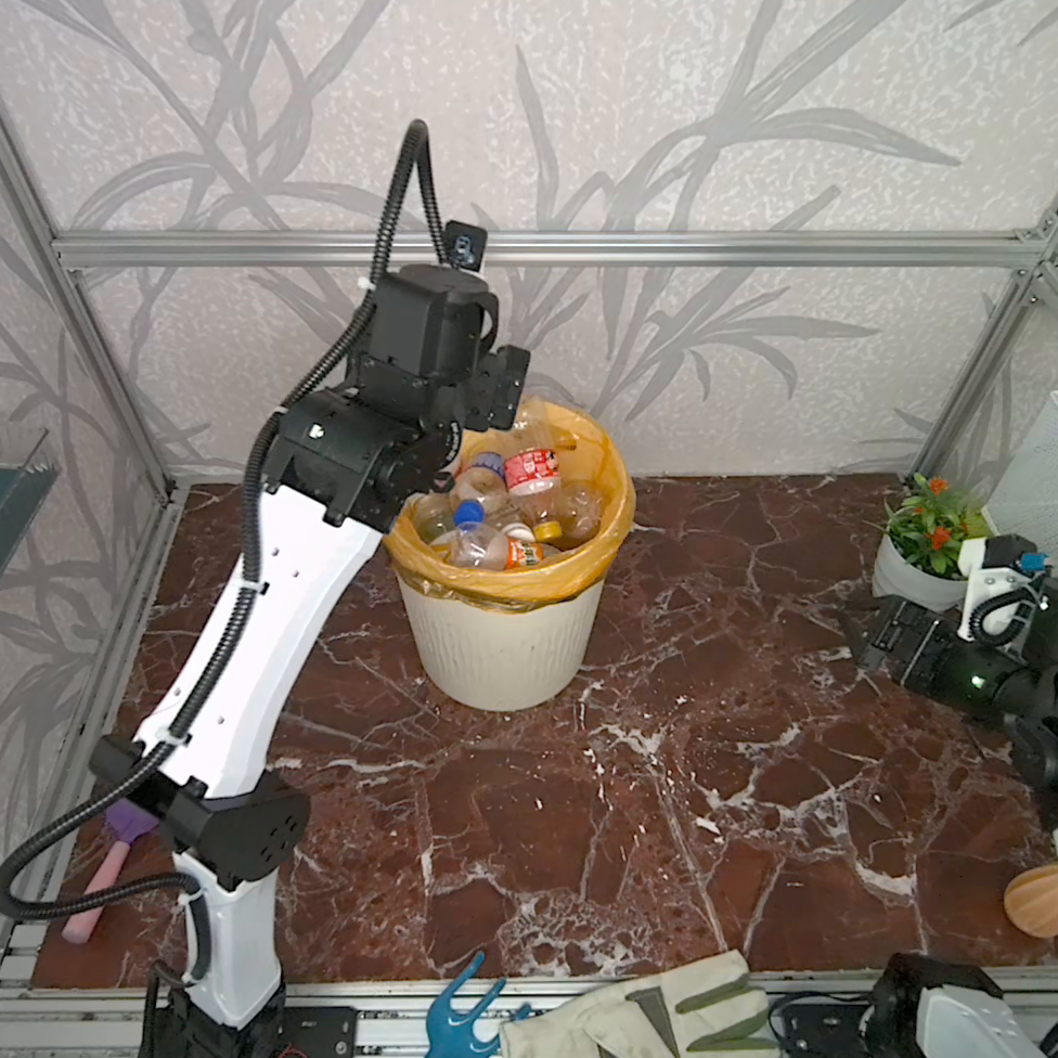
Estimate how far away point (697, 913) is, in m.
0.83
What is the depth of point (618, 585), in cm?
110.8
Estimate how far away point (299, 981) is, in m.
0.80
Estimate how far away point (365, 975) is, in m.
0.80
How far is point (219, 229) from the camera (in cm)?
95.6
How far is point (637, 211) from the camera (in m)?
0.95
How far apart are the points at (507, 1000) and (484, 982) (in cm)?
2.9
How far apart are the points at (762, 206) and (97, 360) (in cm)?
86.6
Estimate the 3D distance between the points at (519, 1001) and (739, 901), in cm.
25.1
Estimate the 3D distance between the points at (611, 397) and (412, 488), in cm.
73.0
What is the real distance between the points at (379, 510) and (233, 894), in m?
0.27
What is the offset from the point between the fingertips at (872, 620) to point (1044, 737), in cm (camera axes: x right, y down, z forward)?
0.8, 5.6, -22.6
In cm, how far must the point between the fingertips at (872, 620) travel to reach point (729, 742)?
28.3
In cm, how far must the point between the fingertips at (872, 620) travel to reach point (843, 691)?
29.5
